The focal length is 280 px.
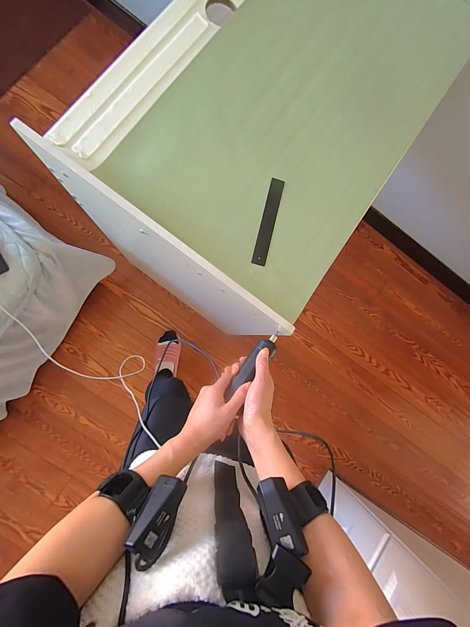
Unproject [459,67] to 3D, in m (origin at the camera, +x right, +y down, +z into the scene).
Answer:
(0.447, -0.490, 0.560)

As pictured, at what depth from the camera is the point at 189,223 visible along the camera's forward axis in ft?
1.557

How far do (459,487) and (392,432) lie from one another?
43.1 centimetres

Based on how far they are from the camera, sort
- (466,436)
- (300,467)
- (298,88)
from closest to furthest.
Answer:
1. (298,88)
2. (300,467)
3. (466,436)

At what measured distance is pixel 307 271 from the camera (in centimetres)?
48.1

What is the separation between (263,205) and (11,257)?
1.994 feet

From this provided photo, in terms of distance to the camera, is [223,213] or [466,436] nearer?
[223,213]

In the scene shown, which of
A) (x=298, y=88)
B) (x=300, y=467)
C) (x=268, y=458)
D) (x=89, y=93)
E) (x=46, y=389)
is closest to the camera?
(x=268, y=458)

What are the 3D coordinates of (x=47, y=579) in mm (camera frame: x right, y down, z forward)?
(-152, 216, 228)

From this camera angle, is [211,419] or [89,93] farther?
[89,93]

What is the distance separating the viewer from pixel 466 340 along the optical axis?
134.5 centimetres

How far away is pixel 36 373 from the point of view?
1.044 metres

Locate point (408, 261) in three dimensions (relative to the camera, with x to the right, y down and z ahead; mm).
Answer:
(815, -243, 1319)

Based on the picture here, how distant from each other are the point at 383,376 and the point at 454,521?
72.9 cm

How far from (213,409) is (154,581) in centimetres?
18.1

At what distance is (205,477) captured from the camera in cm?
40.3

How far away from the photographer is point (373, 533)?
862mm

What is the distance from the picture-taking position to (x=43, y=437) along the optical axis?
1.061 meters

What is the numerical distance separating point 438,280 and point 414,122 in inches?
40.44

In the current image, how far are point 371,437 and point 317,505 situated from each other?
1.113 m

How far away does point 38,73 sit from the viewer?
113.0 centimetres

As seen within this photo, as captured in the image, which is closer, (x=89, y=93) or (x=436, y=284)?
(x=89, y=93)

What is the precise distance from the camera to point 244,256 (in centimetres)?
47.3
